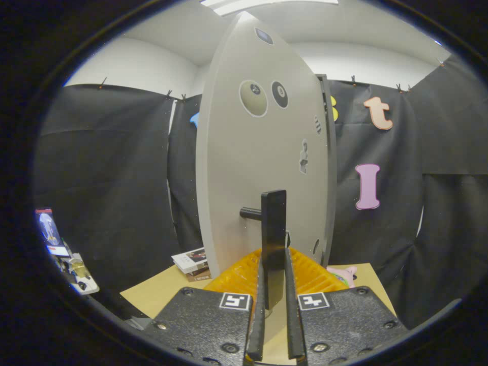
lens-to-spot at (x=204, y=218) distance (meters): 0.12
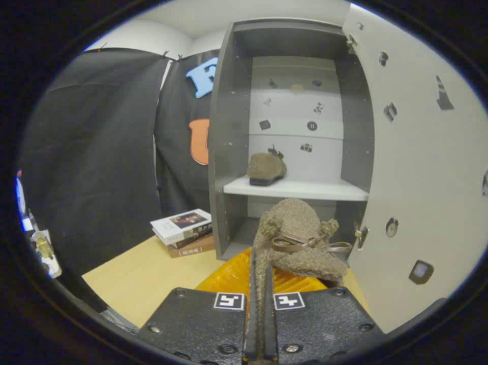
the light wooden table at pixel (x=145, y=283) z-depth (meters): 0.36
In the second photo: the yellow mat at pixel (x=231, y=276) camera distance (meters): 0.10
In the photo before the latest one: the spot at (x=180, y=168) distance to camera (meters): 1.31
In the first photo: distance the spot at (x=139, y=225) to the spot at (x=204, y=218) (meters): 1.23
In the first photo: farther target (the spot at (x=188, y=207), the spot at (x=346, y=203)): spot at (x=188, y=207)
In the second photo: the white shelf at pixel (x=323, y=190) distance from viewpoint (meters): 0.34
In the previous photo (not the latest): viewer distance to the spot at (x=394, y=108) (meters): 0.66
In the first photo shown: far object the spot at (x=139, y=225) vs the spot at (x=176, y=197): spot at (x=176, y=197)
